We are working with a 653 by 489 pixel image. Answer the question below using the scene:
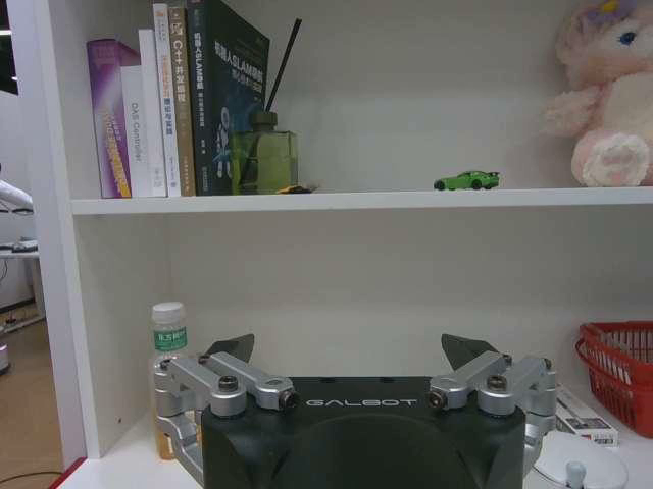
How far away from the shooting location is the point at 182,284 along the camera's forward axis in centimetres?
73.6

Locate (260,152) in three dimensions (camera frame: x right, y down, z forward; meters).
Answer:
(-0.094, -0.138, 0.567)

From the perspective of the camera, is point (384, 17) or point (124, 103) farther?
point (384, 17)

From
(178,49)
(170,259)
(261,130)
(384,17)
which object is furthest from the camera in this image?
(170,259)

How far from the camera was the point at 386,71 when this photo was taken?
65.7 centimetres

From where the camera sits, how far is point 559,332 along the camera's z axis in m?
0.69

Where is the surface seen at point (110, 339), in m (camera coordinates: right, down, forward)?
(-0.301, 0.125, 0.555)

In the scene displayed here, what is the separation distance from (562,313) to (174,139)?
0.68 metres

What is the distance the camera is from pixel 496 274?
0.69 metres

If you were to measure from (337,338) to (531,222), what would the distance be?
1.278 feet

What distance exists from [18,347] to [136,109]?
130.64 inches

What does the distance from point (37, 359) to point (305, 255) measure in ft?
9.59

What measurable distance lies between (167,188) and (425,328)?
1.576 feet

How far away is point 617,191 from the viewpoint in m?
0.43

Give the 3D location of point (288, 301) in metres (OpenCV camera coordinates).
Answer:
(-0.071, 0.093, 0.725)

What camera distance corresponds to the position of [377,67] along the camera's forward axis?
656mm

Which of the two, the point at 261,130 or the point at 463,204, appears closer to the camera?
the point at 463,204

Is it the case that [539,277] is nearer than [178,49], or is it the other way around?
[178,49]

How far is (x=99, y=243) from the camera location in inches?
21.02

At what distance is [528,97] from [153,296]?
0.70 meters

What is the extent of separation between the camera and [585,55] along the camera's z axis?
56.4 centimetres

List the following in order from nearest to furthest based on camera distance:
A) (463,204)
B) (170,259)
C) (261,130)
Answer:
(463,204) < (261,130) < (170,259)

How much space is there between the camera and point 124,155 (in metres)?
0.53
